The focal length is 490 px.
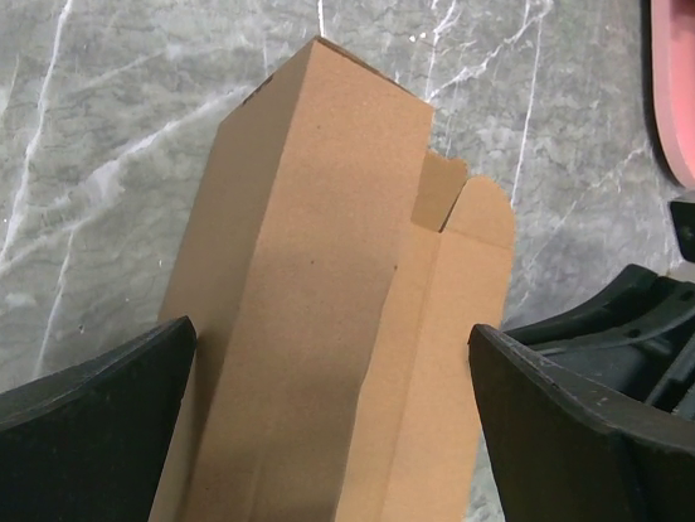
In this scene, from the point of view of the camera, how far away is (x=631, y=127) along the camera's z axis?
0.490 meters

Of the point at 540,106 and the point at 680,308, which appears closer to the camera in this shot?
the point at 680,308

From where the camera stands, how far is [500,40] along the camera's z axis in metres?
0.364

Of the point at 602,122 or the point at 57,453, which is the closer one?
the point at 57,453

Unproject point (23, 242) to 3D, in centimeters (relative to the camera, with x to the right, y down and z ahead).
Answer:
(-12.1, -0.7, 18.2)

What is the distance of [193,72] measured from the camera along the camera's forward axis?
22.4 cm

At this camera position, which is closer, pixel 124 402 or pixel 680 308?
pixel 124 402

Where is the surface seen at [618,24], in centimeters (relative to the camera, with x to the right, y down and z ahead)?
(26.6, -23.1, 48.3)

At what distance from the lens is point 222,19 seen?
23.4cm

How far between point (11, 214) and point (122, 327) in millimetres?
58

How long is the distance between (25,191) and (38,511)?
0.145 meters

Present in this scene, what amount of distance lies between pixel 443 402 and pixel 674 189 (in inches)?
17.48

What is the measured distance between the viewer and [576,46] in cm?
43.1

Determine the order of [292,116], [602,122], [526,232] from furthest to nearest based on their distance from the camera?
[602,122], [526,232], [292,116]

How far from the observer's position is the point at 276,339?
141mm

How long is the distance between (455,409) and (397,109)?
186mm

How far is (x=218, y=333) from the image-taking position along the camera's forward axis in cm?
14.3

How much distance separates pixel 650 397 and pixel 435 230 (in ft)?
0.468

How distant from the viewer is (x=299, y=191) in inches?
5.75

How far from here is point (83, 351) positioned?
19.3 cm

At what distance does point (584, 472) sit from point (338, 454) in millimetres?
86

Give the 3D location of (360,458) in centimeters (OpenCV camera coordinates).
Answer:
(0.7, 10.4, 25.7)

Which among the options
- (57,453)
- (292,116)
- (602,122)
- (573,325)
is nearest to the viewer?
(57,453)
